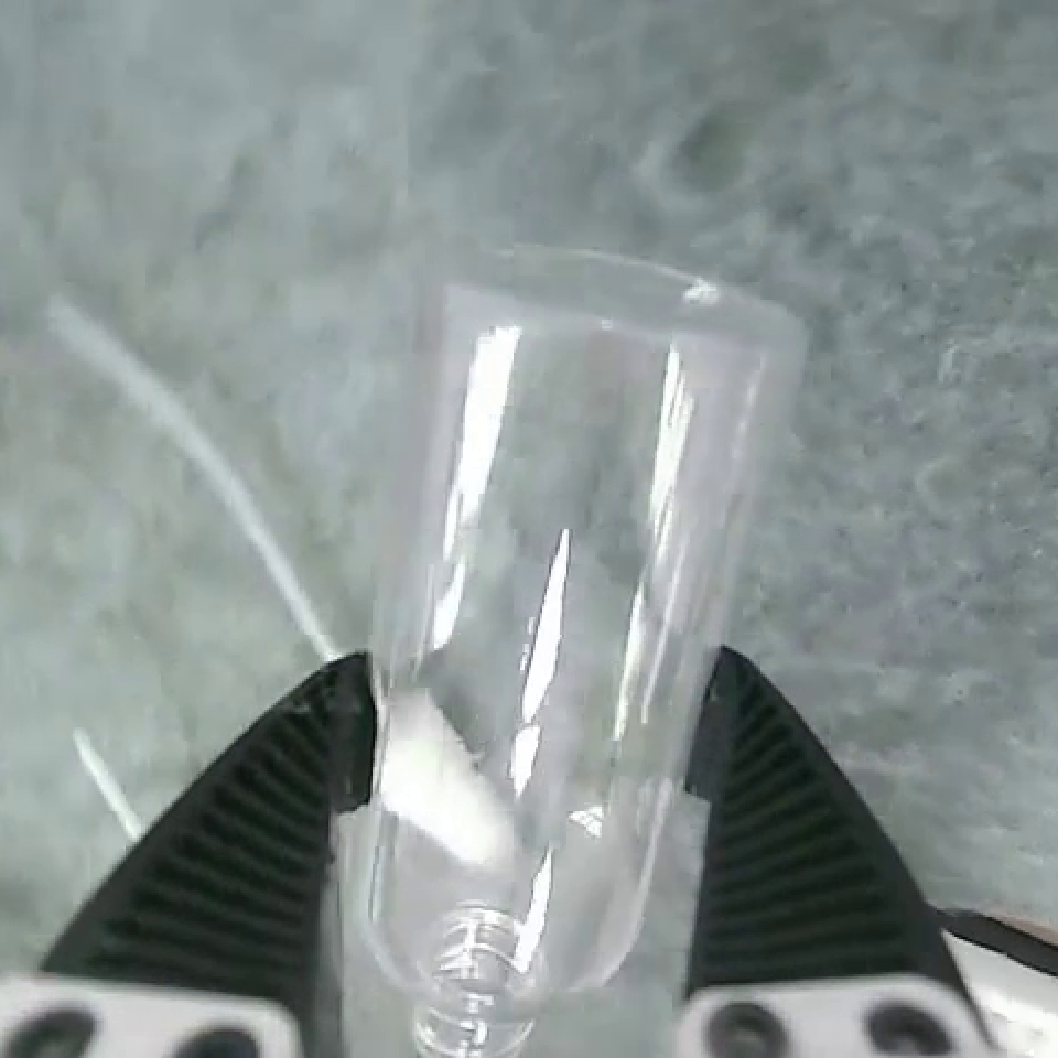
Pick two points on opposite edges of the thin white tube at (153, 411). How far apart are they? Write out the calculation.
Actual size ~ 8.4 cm
Edge pixels: (60, 298), (315, 608)
Size in the image = sqrt((315 - 60)**2 + (608 - 298)**2) = 401 px
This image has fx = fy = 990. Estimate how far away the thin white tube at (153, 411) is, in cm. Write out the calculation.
Distance = focal length * actual size / size in the image = 990 * 8.4 / 401 = 20.7 cm
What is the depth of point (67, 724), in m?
0.24
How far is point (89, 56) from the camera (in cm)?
19.6
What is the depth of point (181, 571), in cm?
22.3
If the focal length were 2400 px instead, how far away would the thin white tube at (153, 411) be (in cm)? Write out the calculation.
Distance = focal length * actual size / size in the image = 2400 * 8.4 / 401 = 50.3 cm
